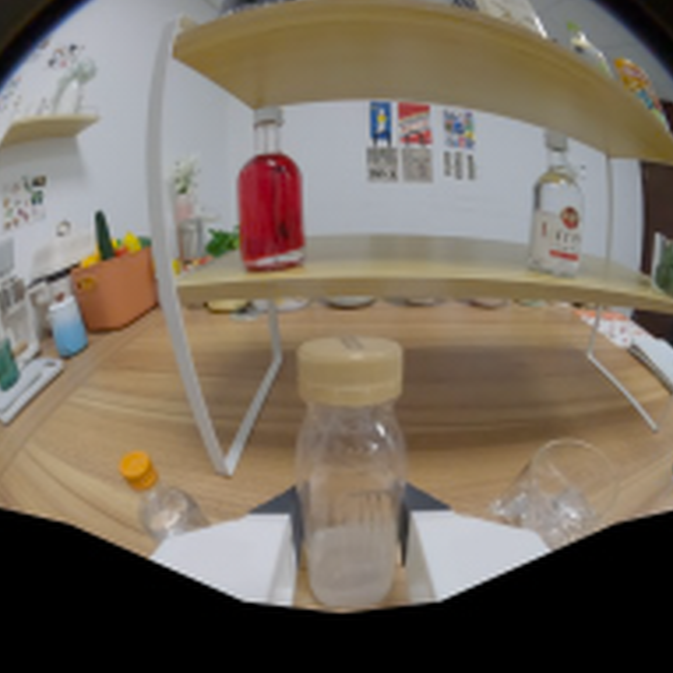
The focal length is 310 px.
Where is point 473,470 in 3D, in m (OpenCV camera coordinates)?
(0.112, 0.110, 0.218)

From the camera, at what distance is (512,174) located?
5.272 ft

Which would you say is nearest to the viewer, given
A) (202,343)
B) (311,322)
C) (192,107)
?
(202,343)

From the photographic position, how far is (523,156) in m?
1.538

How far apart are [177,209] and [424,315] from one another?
47.44 inches

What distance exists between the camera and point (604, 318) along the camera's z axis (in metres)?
0.505

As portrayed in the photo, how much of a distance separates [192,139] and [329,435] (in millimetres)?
1784

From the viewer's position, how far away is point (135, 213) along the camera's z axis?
3.180 ft

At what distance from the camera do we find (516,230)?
5.792ft

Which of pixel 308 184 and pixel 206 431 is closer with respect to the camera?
pixel 206 431

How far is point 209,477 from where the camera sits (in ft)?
0.729

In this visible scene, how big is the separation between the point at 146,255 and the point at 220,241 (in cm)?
73.6

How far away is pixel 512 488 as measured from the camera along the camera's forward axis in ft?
0.437

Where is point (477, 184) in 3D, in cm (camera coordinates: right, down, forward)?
(91.2, -98.9, 167.6)

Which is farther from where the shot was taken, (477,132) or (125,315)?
(477,132)

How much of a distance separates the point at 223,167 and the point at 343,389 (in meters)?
2.104

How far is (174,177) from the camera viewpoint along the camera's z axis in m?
1.100
